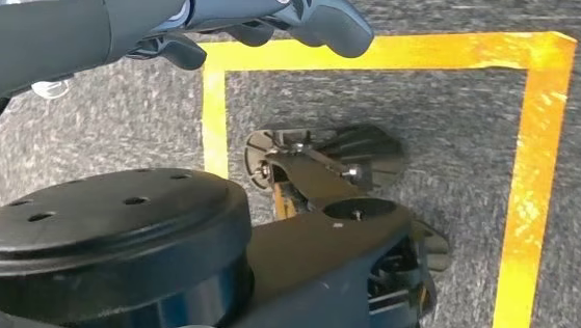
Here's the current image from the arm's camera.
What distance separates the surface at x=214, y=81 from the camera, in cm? 58.6
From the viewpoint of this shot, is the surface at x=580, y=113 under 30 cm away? no
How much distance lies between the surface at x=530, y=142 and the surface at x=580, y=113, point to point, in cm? 5.2
